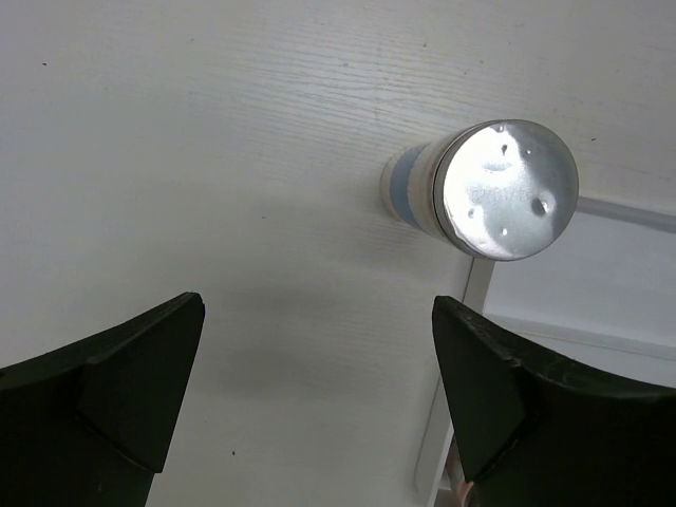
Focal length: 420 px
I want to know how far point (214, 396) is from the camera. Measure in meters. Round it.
~0.34 m
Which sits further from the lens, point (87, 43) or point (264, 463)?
Point (264, 463)
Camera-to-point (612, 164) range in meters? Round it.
~0.31 m
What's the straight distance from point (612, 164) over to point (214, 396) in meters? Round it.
~0.36 m
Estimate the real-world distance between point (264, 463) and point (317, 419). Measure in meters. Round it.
~0.06 m
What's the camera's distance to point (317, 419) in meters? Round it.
~0.34 m
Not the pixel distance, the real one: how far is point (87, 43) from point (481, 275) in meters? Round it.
~0.33 m
